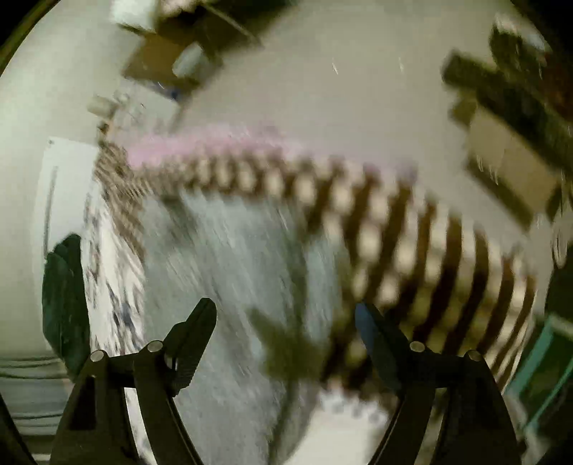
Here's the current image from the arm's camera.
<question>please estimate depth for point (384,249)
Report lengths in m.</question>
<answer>Its depth is about 0.130 m.</answer>
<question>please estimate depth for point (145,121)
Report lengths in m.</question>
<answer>Its depth is about 1.067 m.</answer>
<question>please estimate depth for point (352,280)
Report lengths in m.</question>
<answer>Its depth is about 0.133 m.</answer>
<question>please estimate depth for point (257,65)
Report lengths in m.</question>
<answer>Its depth is about 1.002 m.</answer>
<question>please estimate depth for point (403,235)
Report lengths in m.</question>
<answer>Its depth is about 0.128 m.</answer>
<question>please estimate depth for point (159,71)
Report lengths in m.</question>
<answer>Its depth is about 0.964 m.</answer>
